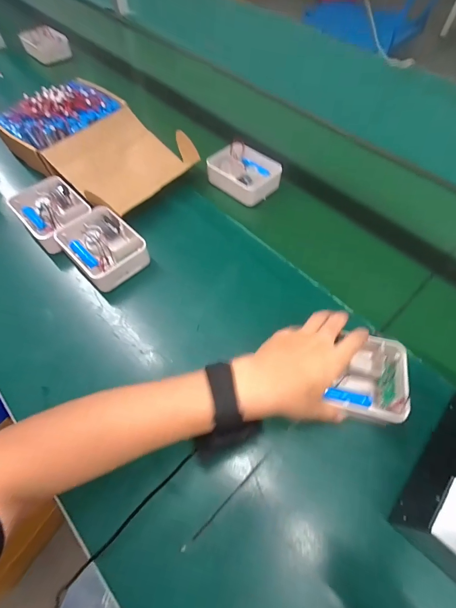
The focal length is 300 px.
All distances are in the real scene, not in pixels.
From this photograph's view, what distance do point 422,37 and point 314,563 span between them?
290.0 cm

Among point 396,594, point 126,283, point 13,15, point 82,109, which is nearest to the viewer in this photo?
point 396,594

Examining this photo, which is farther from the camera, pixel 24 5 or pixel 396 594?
pixel 24 5

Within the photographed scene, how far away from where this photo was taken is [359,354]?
1.391 ft

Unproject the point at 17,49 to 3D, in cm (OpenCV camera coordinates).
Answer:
(-64.2, -77.9, 92.6)

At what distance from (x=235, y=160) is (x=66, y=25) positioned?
0.959 meters

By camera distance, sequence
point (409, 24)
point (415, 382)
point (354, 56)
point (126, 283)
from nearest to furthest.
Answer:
point (415, 382) < point (126, 283) < point (354, 56) < point (409, 24)

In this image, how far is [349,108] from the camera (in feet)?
3.296

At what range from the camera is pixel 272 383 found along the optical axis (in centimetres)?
28.1

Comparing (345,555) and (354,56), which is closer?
(345,555)

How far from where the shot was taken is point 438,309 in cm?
46.7

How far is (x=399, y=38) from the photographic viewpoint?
1870 millimetres

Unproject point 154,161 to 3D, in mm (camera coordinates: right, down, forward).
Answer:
(-148, -284, 605)

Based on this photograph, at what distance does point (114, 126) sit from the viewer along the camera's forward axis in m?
0.601

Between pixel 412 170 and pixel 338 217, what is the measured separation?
22.3 cm

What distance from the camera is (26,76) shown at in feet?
3.096

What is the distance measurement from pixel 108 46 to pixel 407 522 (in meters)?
1.460

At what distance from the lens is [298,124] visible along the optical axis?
0.719m

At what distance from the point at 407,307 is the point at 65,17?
1.454 m

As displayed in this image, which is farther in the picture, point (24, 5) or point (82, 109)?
point (24, 5)

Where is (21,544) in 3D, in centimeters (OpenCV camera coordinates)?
(-48.6, 56.5, 71.2)

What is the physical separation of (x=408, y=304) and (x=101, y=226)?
512 mm

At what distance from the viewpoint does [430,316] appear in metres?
0.461
